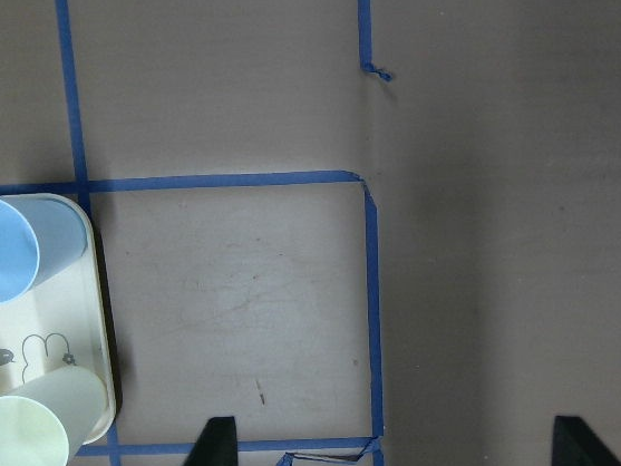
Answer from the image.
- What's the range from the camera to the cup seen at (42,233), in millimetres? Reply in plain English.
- It's 369 mm away.
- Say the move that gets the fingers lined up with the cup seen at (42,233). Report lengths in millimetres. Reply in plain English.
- That's 240 mm to the left and 39 mm up.
